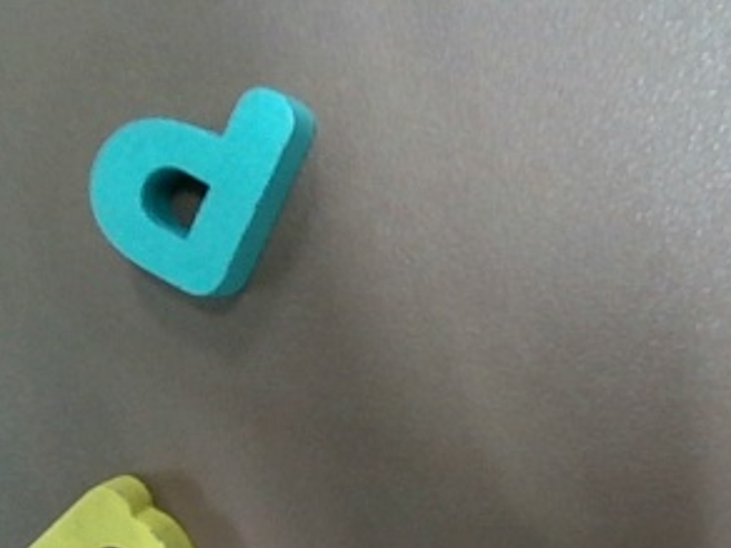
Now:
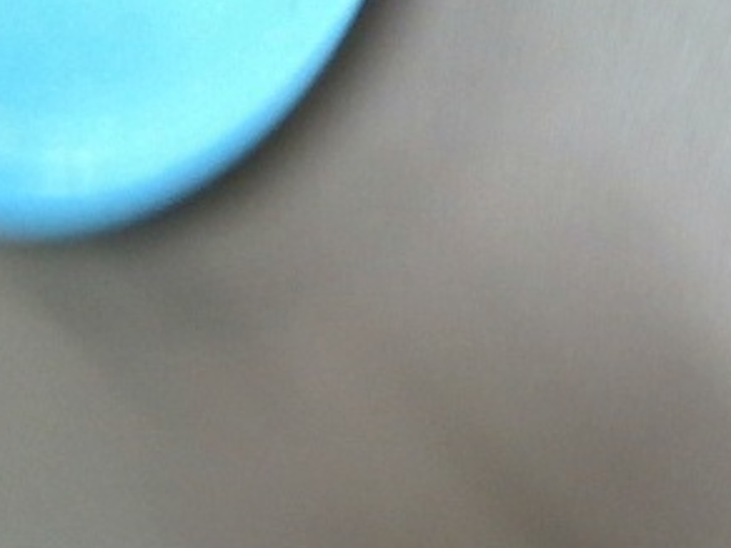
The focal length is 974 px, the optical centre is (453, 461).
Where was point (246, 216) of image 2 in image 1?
out of view
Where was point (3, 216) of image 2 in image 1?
out of view
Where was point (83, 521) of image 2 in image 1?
out of view
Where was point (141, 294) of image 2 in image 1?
out of view
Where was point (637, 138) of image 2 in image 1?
out of view
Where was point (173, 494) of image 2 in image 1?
out of view
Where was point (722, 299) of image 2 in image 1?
out of view
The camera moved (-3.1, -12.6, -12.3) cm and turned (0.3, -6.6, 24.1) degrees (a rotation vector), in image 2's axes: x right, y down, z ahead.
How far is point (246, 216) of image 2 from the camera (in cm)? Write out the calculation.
Match in image 1: out of view, so can't triangulate
Depth ≈ 24.1 cm
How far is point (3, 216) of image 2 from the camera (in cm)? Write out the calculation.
Match in image 1: out of view, so can't triangulate
Depth ≈ 23.0 cm
